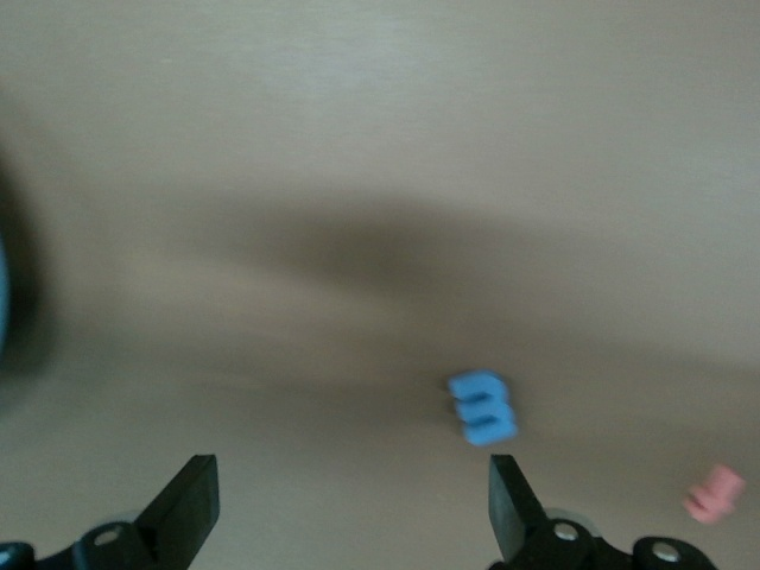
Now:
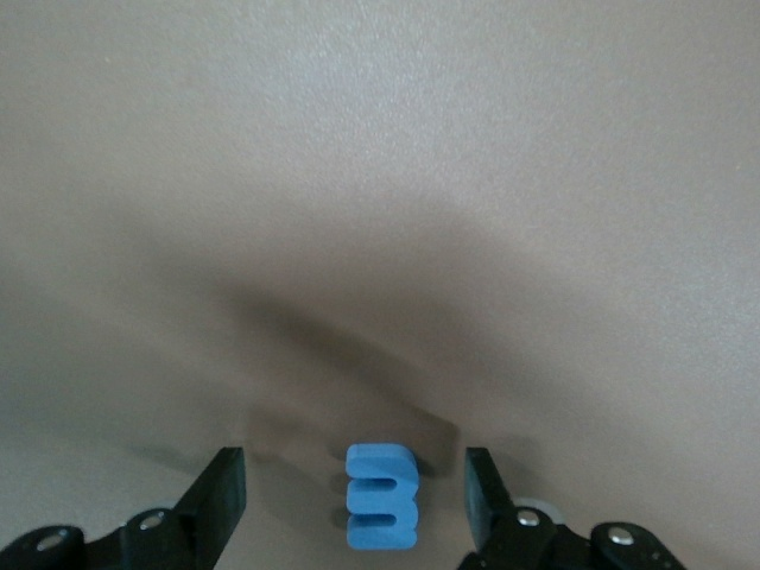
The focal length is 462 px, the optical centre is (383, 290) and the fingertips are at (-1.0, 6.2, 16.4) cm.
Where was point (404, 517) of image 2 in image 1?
[503, 416]
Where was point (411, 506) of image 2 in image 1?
[506, 408]
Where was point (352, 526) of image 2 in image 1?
[467, 429]
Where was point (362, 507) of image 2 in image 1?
[473, 416]
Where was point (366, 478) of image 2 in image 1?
[469, 398]
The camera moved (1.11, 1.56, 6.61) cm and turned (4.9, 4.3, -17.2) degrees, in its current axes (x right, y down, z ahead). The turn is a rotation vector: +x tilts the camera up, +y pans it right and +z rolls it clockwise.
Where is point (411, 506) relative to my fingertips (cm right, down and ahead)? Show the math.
Same point in image 1: (506, 408)
Lens distortion: small
With the camera's turn undone = (506, 408) rotated by (-4.9, -4.3, 17.2) degrees = (426, 475)
Shift in y = 475 - 506 = -31 px
Pixels from centre = 475 - 290 = 185 px
Depth = (focal length * move down - pixels from centre * move ahead) / shift = (462 * 1.56 - 185 * 6.61) / (-31) = (720.72 - 1222.85) / (-31) = -502.13 / (-31) = 16.2 cm
Right of the camera = (x - centre x) * depth / focal length = (411 - 383) * 16.2 / 462 = 1.0 cm
Down from the camera = (y - centre y) * depth / focal length = (506 - 290) * 16.2 / 462 = 7.6 cm
From the fingertips = (right, down, depth) - fingertips = (1.0, 7.6, 16.2) - (-1.0, 6.2, 16.4) = (2.0, 1.4, -0.2) cm
Between the fingers? maybe
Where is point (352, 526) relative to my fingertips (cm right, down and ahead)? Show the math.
Same point in image 1: (467, 429)
Lens distortion: small
With the camera's turn undone = (467, 429) rotated by (-4.9, -4.3, 17.2) degrees = (382, 486)
Shift in y = 486 - 526 = -40 px
Pixels from centre = 486 - 290 = 196 px
Depth = (focal length * move down - pixels from centre * move ahead) / shift = (462 * 1.56 - 196 * 6.61) / (-40) = (720.72 - 1295.56) / (-40) = -574.84 / (-40) = 14.4 cm
Right of the camera = (x - centre x) * depth / focal length = (352 - 383) * 14.4 / 462 = -1.0 cm
Down from the camera = (y - centre y) * depth / focal length = (526 - 290) * 14.4 / 462 = 7.4 cm
From the fingertips = (right, down, depth) - fingertips = (-1.0, 7.4, 14.4) - (-1.0, 6.2, 16.4) = (0.0, 1.2, -2.0) cm
Between the fingers? maybe
